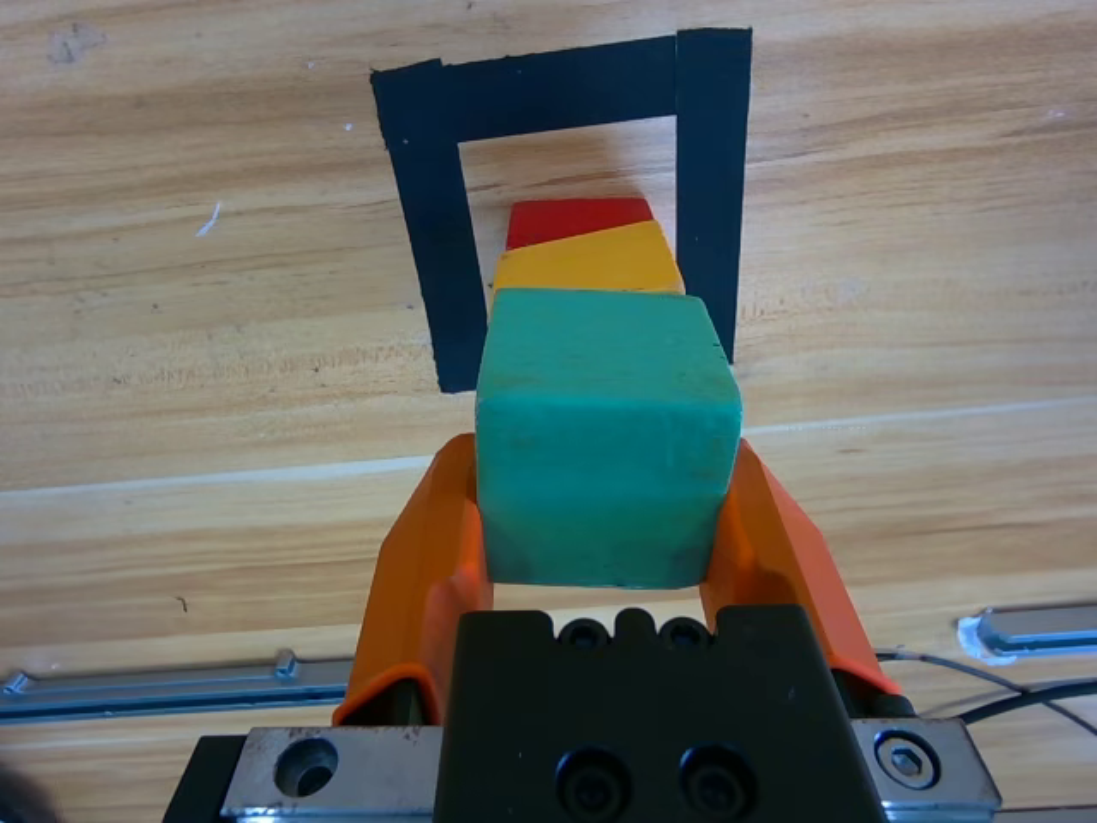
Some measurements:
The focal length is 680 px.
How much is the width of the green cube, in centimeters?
About 3.9 cm

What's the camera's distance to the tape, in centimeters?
About 21.1 cm

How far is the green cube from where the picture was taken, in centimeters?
About 10.2 cm

